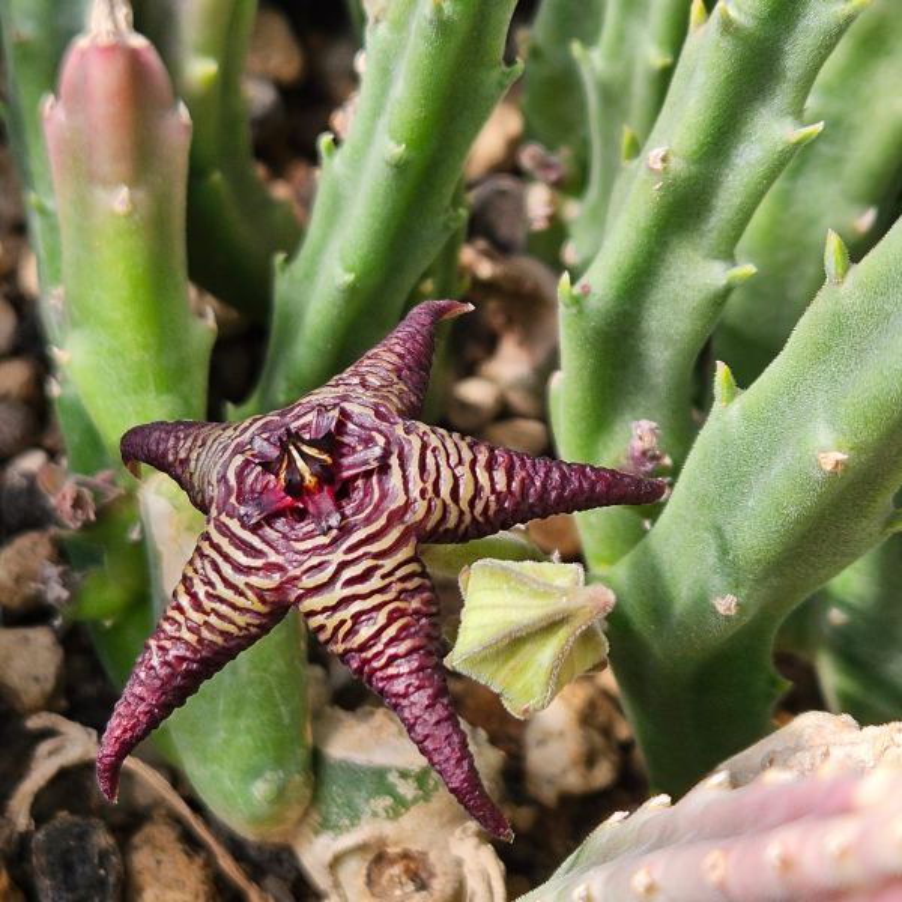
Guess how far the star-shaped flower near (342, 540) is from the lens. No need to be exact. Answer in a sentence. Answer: It's roughly 16 centimetres from the lens.
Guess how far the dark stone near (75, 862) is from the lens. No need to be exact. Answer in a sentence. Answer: It's roughly 18 centimetres from the lens.
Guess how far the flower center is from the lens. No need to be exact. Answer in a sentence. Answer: It's roughly 16 centimetres from the lens.
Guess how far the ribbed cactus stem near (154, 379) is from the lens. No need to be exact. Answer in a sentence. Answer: It's roughly 19 centimetres from the lens.
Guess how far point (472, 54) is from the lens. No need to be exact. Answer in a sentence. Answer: It's roughly 18 centimetres from the lens.
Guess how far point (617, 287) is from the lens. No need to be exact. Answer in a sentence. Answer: It's roughly 18 centimetres from the lens.
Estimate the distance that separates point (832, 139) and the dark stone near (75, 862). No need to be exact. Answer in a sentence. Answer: I get 10 centimetres.
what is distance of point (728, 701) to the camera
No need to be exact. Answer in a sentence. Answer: Point (728, 701) sits about 19 centimetres away.
